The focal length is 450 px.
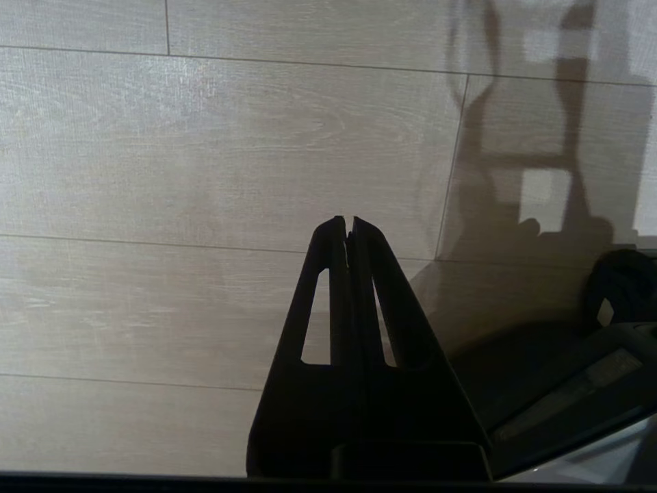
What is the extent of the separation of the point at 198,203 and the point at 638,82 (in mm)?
448

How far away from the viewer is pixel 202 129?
442 millimetres

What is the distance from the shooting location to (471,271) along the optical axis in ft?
1.672

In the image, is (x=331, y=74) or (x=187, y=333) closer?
(x=331, y=74)

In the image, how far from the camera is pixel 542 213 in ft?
1.590

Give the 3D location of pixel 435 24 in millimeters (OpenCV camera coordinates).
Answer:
(98, -203, 412)

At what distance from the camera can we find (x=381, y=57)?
1.382 ft

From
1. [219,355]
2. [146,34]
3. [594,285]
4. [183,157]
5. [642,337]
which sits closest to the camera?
[642,337]

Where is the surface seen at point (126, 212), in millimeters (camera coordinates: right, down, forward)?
(-220, -37, 473)

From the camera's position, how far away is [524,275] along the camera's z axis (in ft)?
1.684

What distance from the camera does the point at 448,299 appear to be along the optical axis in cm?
52.3

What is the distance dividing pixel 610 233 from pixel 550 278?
0.251 ft

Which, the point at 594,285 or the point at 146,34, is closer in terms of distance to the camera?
the point at 146,34

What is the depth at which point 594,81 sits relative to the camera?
1.425 ft

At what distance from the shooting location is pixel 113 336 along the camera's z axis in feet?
1.746

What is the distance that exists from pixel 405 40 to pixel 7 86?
38.8cm

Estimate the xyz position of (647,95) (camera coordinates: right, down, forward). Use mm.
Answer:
(306, -145, 440)

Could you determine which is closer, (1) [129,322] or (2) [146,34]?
(2) [146,34]

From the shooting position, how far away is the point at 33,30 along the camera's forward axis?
403mm

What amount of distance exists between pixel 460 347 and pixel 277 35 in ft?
1.326

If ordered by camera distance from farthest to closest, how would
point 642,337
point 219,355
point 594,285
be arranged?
point 219,355
point 594,285
point 642,337

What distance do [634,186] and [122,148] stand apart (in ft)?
1.746

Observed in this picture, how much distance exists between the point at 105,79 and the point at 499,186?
1.345 ft
